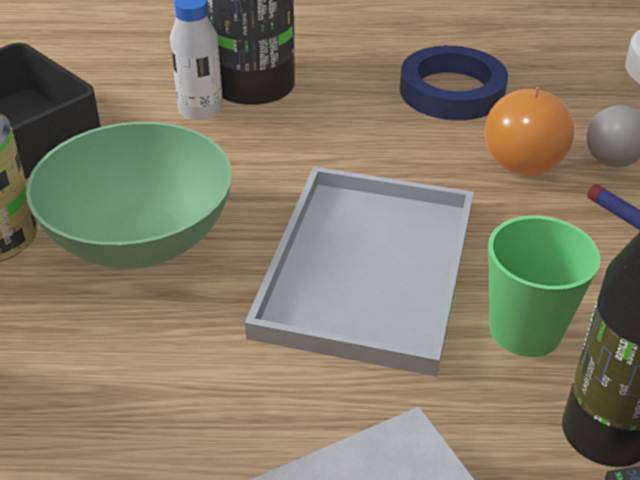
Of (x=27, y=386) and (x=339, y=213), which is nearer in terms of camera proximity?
(x=27, y=386)

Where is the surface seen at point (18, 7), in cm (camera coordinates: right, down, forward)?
(-36.3, -28.0, 106.9)

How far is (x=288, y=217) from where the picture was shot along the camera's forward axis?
0.773m

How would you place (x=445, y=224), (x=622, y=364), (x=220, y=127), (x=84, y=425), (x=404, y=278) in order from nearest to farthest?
(x=622, y=364), (x=84, y=425), (x=404, y=278), (x=445, y=224), (x=220, y=127)

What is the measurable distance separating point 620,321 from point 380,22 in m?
0.625

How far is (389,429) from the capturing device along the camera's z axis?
56.8 centimetres

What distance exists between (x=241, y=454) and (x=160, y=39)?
22.74 inches

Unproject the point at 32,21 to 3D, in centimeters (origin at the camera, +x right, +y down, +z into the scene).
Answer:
(-33.8, -25.7, 104.2)

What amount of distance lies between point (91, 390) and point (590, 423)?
0.341 metres

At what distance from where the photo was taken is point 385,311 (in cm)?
68.4

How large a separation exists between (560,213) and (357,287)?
20.6 cm

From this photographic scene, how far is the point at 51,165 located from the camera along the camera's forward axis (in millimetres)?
742

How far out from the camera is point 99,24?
40.84 inches

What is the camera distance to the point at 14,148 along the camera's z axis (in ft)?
2.279

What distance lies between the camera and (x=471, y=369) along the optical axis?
0.644 m

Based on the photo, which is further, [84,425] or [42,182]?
[42,182]

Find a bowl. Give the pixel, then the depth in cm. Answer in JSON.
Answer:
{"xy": [130, 193], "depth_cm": 78.4}

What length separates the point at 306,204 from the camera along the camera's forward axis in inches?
30.31
